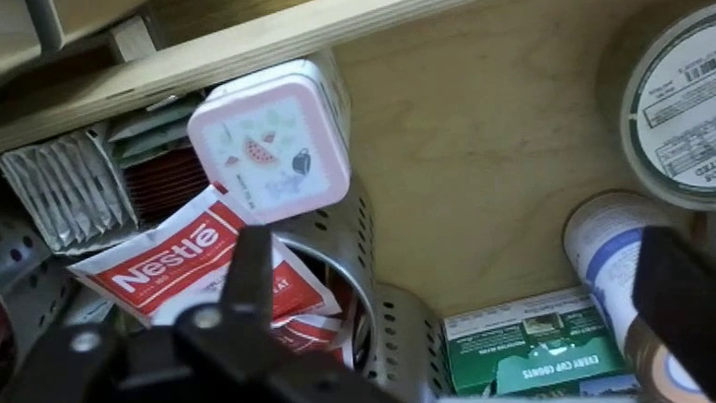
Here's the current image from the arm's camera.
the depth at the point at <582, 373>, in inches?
16.5 inches, roughly.
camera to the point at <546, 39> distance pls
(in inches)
That's 16.6 inches.
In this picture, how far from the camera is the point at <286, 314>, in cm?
The depth is 35.4 centimetres.
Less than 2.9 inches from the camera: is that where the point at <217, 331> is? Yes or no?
no
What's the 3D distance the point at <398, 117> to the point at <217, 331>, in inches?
The distance is about 13.6 inches.
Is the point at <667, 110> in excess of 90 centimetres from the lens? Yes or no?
no
